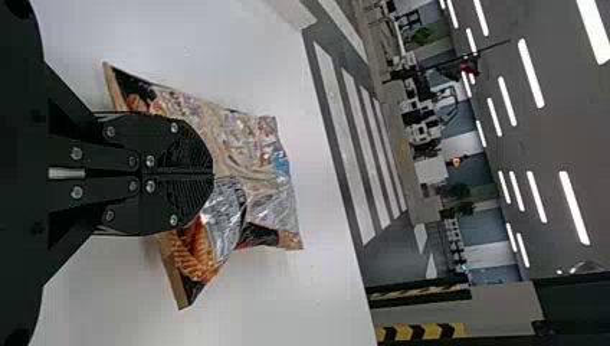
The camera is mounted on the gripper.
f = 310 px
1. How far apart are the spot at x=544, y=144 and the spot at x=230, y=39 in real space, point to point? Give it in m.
7.04 meters
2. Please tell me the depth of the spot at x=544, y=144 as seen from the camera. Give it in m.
5.82 meters
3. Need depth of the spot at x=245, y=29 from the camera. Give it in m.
0.47 meters
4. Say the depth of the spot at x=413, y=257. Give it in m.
5.57 meters
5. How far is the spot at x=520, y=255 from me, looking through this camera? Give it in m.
11.87 meters
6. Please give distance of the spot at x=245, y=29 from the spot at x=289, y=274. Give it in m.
0.36 meters
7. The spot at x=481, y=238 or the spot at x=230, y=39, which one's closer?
The spot at x=230, y=39
